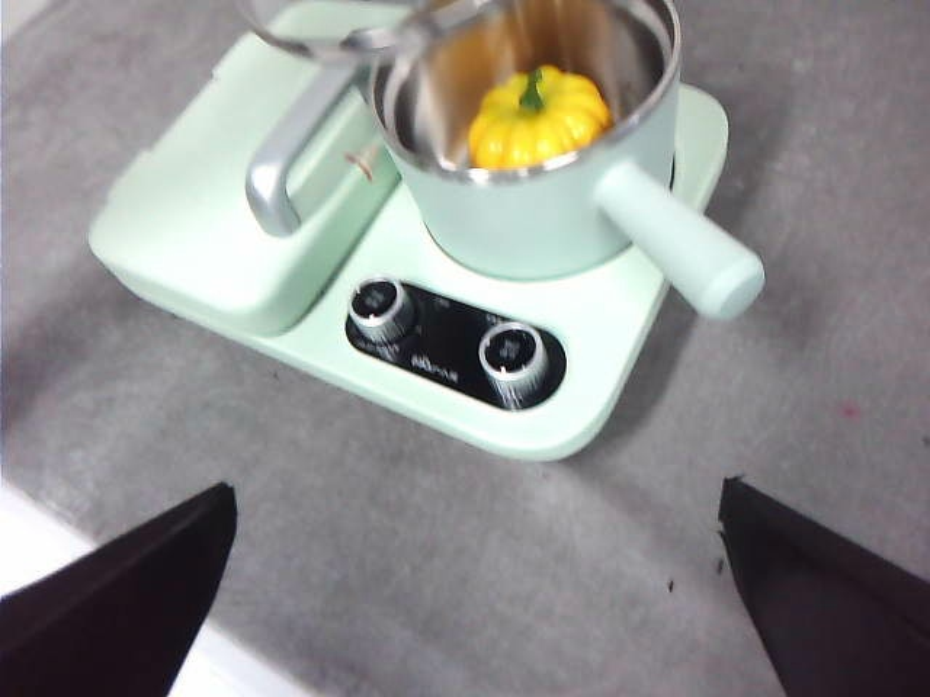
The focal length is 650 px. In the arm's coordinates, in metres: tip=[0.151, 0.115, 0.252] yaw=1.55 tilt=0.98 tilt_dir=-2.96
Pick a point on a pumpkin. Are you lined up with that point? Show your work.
Pumpkin: at (539, 119)
Where the gripper would land, going straight down: (617, 671)
Error right in the image ≈ 0.001 m
Error up in the image ≈ 0.251 m
Image right, in the arm's axes = (cos(yaw), sin(yaw)) = (cos(1.55), sin(1.55)) = (0.021, 1.000)
Image up, in the arm's axes = (-sin(yaw), cos(yaw)) = (-1.000, 0.021)
Move = error right × image right + error up × image up = 0.001 × (0.021, 1.000) + 0.251 × (-1.000, 0.021) = (-0.251, 0.006) m
New position = tip + move = (0.151, 0.115) + (-0.251, 0.006) = (-0.100, 0.121) m
Distance to move = √((-0.251)² + 0.006²) = 0.251 m
Lined up (within 0.02 m)? 0.251 ≥ 0.02, so no
